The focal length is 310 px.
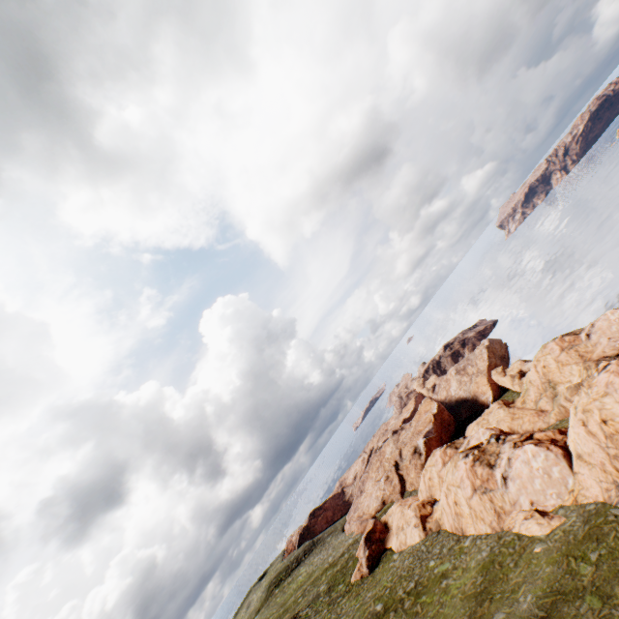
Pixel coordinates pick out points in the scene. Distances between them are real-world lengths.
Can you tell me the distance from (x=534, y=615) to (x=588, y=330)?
43.0 meters

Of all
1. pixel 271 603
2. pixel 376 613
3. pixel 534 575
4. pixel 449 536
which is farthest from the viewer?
pixel 271 603

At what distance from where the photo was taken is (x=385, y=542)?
5006 cm

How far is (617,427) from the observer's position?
23438mm

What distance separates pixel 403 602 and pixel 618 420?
25.9 metres

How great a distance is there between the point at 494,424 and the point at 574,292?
164 ft

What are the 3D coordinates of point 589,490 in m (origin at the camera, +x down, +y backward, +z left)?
(14.27, -24.36, -22.04)

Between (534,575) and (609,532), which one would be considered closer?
(609,532)

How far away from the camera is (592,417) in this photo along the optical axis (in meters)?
25.2

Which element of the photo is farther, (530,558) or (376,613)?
(376,613)

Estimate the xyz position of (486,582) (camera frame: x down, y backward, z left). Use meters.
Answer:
(21.06, -23.86, -13.68)

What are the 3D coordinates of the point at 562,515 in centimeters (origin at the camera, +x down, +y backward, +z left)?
(1672, -2506, -2048)

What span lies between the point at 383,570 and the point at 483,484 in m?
21.1

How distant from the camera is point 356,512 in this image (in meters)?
74.9

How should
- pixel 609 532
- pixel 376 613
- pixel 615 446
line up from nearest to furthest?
pixel 609 532, pixel 615 446, pixel 376 613

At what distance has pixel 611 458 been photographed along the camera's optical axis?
23.0 meters

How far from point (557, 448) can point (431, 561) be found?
18311 millimetres

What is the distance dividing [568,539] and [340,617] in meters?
30.9

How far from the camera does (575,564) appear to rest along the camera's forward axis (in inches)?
751

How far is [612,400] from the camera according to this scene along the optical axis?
958 inches

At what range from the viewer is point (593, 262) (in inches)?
3130

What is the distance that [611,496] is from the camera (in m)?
22.2
